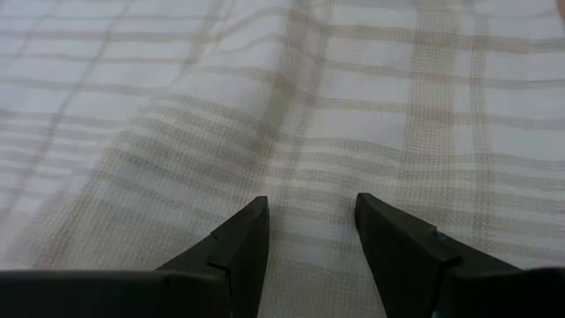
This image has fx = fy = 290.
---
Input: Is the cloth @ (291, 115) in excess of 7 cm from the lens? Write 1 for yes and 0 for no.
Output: 1
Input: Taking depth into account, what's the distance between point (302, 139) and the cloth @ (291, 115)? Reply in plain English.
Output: It comes to 1.3 cm.
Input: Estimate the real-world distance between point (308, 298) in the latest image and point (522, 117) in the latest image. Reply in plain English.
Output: roughly 11.2 cm
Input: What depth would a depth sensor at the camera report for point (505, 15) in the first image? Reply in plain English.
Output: Roughly 13.9 cm from the viewpoint.
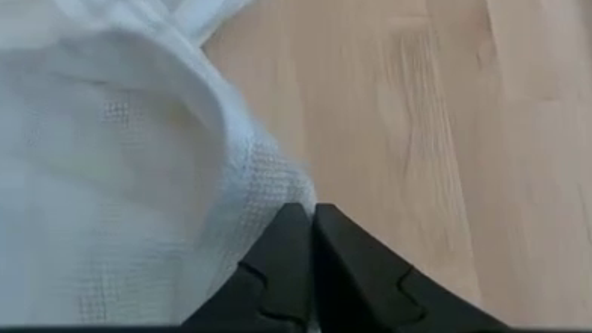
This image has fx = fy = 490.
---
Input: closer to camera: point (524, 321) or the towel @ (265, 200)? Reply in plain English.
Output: The towel @ (265, 200) is closer to the camera.
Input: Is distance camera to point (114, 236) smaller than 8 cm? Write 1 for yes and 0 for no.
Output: 0
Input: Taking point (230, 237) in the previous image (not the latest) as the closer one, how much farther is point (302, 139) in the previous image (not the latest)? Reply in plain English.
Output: My estimate is 5.3 cm.
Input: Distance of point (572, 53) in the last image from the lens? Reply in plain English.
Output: That's 34.3 cm.
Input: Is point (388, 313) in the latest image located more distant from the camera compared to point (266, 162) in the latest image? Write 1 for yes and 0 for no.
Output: 0
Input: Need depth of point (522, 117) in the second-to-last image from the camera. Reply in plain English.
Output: Somewhere near 11.6 cm.
